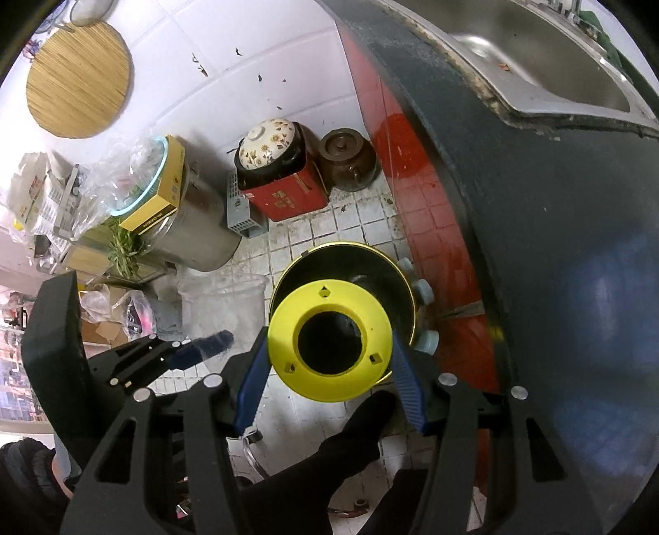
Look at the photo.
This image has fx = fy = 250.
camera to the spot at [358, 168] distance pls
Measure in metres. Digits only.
0.847
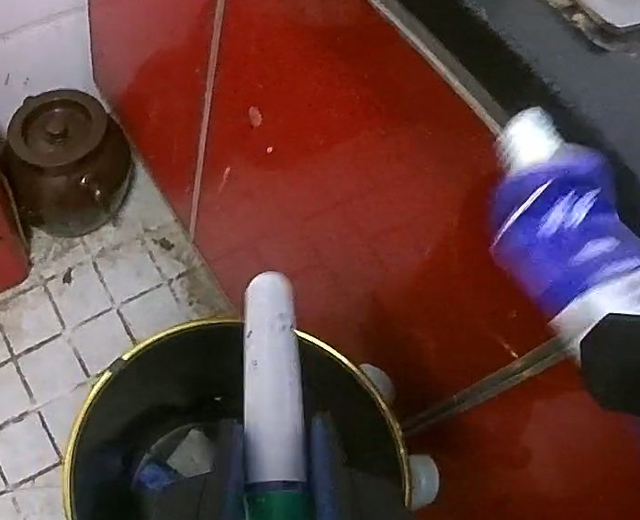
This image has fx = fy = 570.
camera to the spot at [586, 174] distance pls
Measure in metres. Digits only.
0.132
